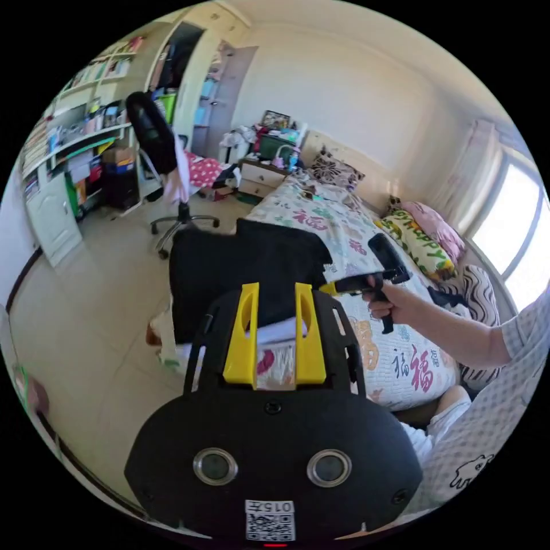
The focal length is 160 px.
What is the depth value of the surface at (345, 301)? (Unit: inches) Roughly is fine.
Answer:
19 inches
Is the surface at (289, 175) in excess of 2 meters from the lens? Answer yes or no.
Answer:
no
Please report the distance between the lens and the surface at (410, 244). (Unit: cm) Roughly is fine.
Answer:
115 centimeters
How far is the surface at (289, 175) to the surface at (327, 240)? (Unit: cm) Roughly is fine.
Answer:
116 centimeters
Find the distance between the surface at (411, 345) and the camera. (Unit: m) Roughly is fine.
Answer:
0.45 meters
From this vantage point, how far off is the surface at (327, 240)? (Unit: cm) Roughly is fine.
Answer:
71 centimeters
